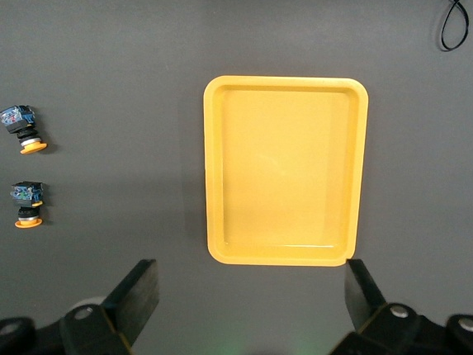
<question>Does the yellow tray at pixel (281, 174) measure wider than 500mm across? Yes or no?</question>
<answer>No</answer>
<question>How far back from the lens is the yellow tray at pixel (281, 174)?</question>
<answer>22.4in</answer>
